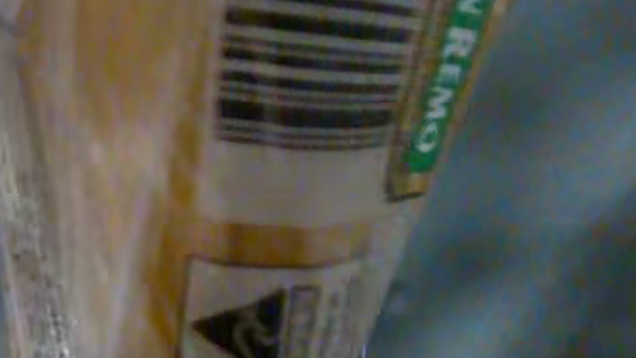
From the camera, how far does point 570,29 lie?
0.302 ft

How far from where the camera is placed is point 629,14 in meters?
0.091

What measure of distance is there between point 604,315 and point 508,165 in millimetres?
30

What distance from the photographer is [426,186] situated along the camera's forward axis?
102mm

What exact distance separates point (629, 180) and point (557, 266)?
1.7 centimetres

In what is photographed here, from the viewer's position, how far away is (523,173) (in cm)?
10.0

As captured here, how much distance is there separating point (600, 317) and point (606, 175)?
0.024m

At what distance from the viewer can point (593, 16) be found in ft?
0.300

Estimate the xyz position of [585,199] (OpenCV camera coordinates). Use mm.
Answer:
(40, 3, 100)

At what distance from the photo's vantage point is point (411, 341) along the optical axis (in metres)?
0.112

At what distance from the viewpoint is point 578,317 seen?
0.106 meters

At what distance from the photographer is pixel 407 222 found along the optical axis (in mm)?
104

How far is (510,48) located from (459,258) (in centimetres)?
3.4

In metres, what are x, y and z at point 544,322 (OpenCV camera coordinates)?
(0.037, 0.024, 0.107)

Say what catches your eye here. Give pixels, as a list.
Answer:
- San Remo packet [190,239]
